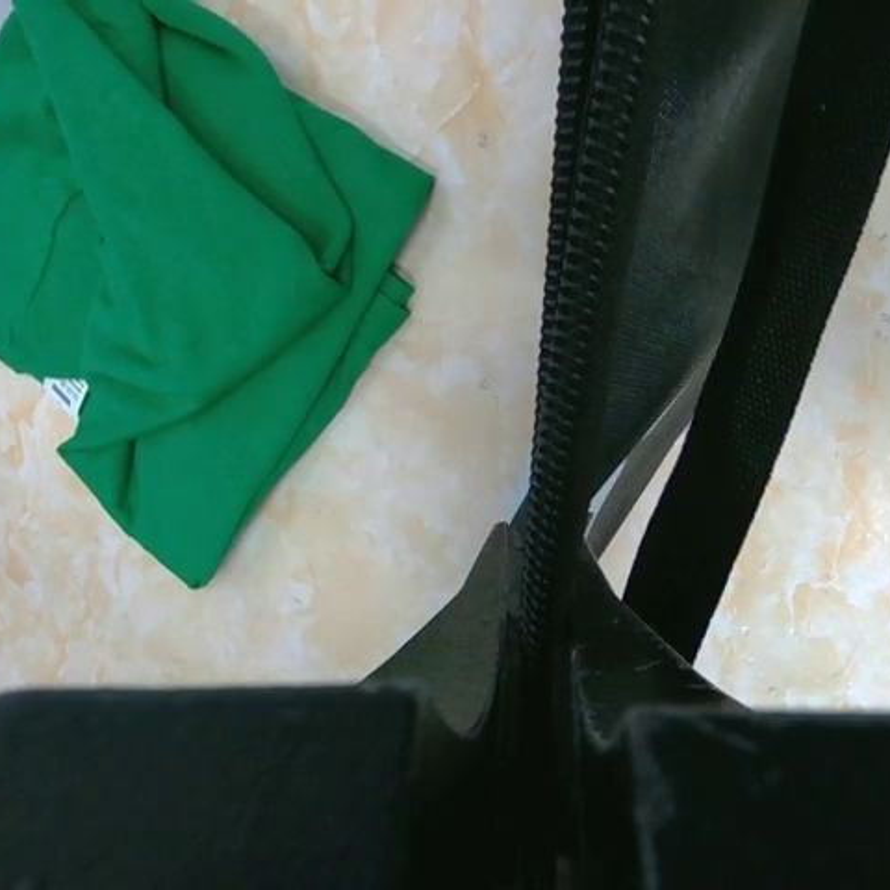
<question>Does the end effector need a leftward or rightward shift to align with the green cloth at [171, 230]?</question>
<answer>Left.</answer>
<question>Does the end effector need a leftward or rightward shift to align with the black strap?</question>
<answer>Right.</answer>
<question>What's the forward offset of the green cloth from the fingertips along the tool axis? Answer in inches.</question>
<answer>7.8 inches.</answer>
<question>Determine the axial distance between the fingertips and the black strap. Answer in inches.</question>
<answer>1.4 inches.</answer>
